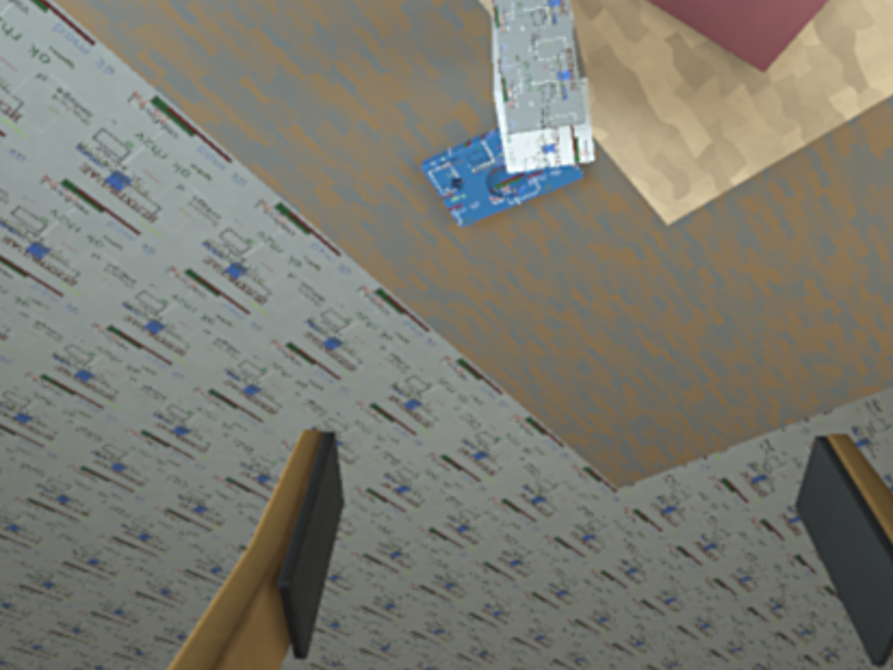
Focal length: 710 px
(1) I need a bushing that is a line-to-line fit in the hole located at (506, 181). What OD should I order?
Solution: 3.8 centimetres
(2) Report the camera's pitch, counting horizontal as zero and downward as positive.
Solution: 43°
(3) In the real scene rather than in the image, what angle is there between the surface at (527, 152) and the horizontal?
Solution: 0°
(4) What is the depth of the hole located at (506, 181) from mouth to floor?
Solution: 0.8 centimetres
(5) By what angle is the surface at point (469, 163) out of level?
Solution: 0°
